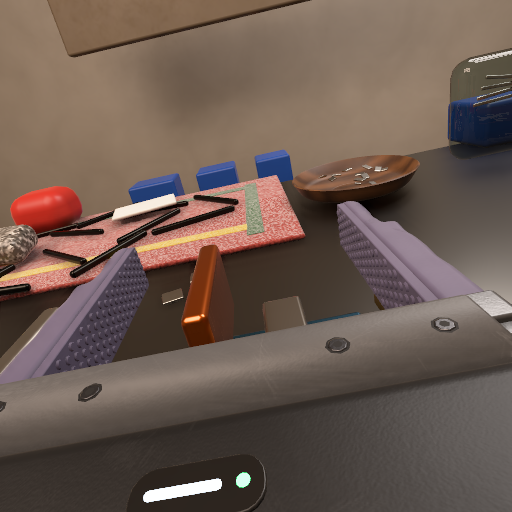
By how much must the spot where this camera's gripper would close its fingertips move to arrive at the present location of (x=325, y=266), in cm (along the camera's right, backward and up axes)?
(9.2, -22.9, -1.8)

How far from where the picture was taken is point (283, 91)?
203.0 centimetres

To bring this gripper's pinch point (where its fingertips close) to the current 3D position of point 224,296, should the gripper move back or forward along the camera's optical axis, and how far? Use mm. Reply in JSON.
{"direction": "forward", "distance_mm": 46}

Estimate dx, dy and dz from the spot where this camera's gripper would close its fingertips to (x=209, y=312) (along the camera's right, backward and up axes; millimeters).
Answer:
(-15, 10, -34)

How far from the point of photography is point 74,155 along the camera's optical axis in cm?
212.9

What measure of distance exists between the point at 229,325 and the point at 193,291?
0.05 m

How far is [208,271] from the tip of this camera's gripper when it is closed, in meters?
0.04

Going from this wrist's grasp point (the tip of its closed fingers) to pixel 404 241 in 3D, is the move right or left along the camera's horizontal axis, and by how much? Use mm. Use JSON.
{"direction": "right", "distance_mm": 62}

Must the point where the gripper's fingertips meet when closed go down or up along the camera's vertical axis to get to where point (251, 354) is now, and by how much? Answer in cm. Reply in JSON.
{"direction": "down", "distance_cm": 2.5}

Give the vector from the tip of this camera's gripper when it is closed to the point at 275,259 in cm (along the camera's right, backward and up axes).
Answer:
(3.5, -27.4, -1.0)

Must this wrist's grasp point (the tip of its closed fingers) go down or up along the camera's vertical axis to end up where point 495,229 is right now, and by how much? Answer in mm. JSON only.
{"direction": "up", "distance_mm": 26}

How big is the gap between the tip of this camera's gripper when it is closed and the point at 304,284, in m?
0.21

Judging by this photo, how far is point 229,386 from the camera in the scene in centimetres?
6.4

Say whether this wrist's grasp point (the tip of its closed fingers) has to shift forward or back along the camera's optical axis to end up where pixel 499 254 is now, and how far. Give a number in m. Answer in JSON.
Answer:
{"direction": "forward", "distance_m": 0.175}

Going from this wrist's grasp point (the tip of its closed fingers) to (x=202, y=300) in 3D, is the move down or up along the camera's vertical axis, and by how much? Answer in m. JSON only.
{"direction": "down", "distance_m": 0.028}

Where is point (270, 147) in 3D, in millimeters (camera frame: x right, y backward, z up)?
(90, -2157, 673)

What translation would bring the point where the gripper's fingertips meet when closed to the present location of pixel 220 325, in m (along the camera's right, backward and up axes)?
(-0.011, -0.011, -0.045)

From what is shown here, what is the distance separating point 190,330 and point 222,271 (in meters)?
0.08

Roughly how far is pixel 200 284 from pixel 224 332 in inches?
1.28

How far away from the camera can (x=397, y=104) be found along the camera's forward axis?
208.4 centimetres
